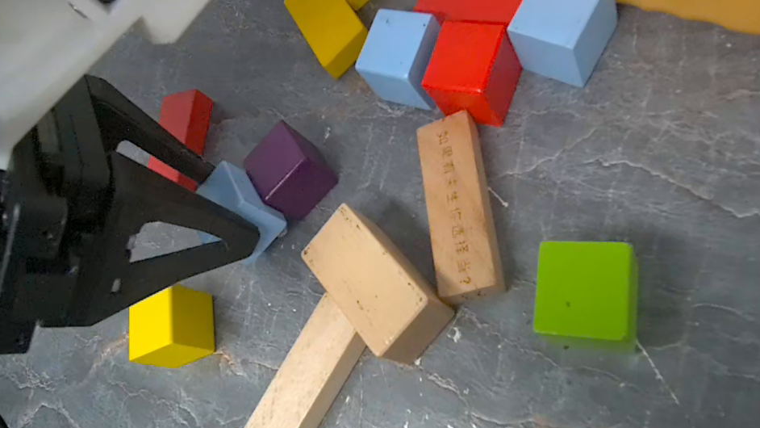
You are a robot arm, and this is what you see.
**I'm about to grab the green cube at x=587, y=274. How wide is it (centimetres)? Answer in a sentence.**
The physical width of the green cube at x=587, y=274 comes out to 3.1 centimetres.

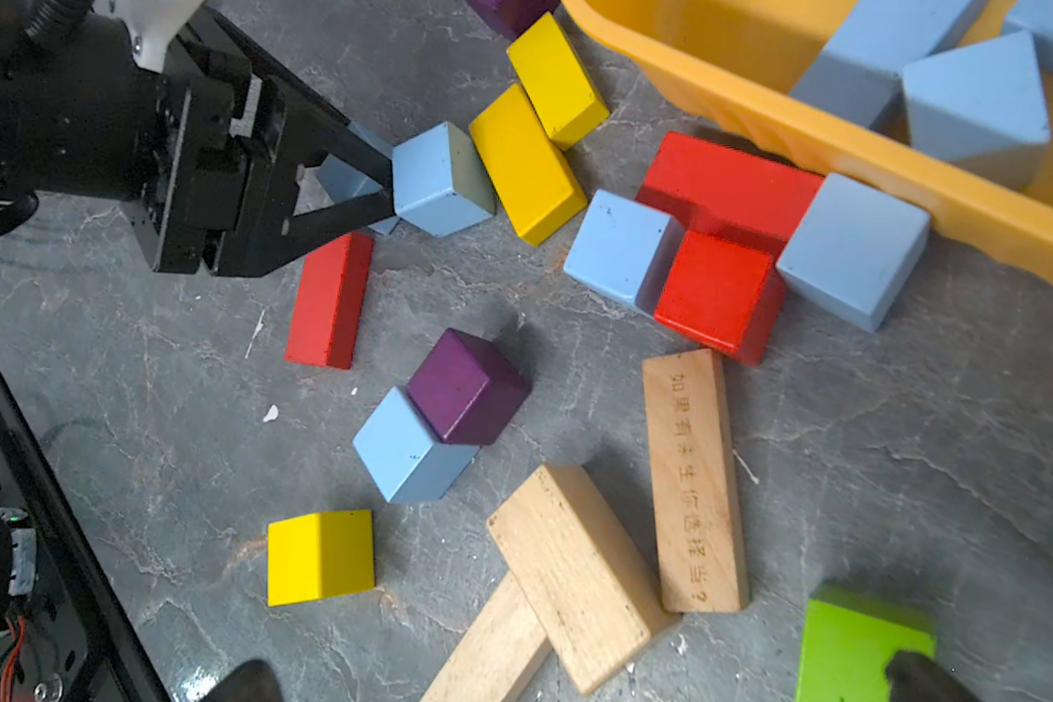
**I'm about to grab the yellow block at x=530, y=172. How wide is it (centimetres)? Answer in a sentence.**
The physical width of the yellow block at x=530, y=172 comes out to 2.9 centimetres.

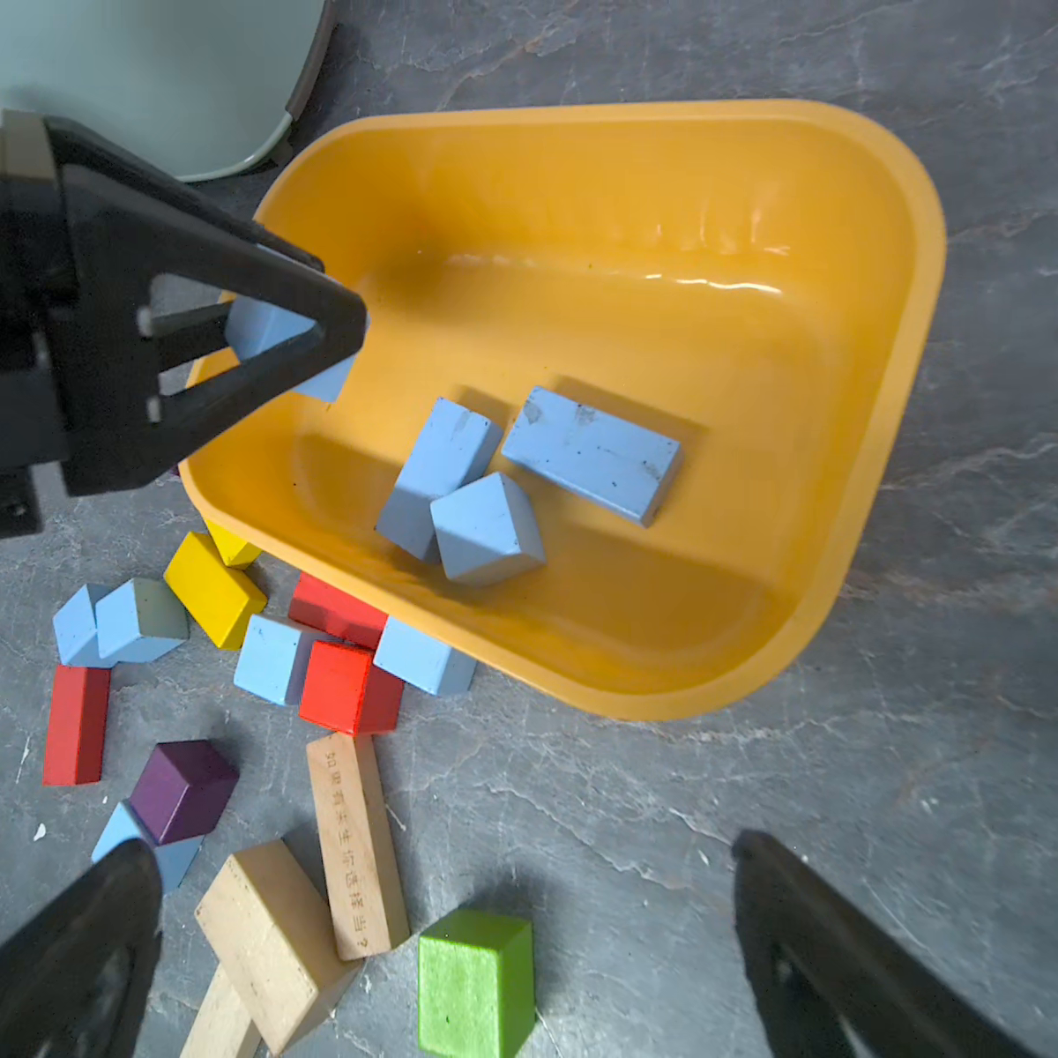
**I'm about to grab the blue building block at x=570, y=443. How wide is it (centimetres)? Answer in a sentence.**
The physical width of the blue building block at x=570, y=443 comes out to 2.9 centimetres.

